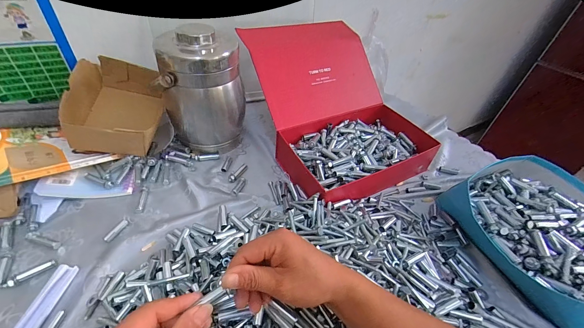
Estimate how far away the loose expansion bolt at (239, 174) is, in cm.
53.1
